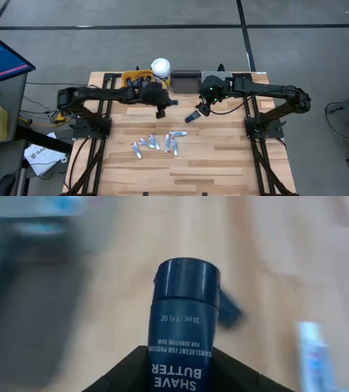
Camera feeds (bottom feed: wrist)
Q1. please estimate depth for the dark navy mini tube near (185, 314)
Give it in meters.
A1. Around 0.090 m.

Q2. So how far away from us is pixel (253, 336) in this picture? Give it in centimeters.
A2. Close to 27.0 cm.

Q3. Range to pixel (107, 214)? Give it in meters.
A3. Close to 0.357 m.

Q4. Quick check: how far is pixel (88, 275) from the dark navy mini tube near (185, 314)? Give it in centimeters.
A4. Just about 26.7 cm.

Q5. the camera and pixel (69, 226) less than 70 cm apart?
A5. yes

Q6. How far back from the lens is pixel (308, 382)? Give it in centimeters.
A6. Around 23.4 cm.

